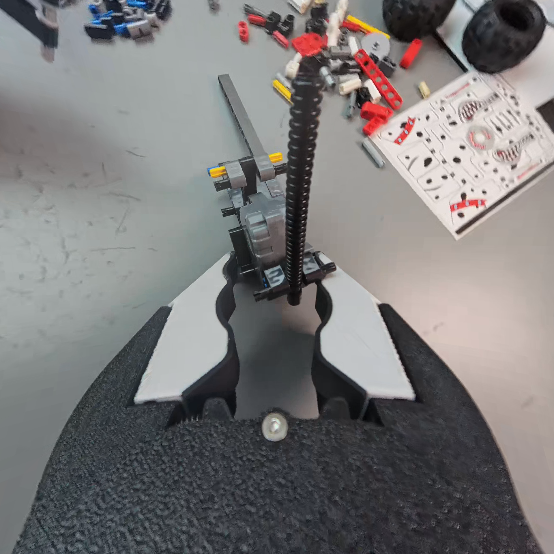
Need the closer of point [471, 254] and point [336, 393] to the camera. Point [336, 393].
Compute the norm of the vector from point [471, 254] to point [214, 179]. (Unit: cm) 19.5 centimeters.
What's the depth to point [214, 179] in cm? 16.6 centimeters.
Distance of point [524, 107] from camera < 15 centimeters? No.
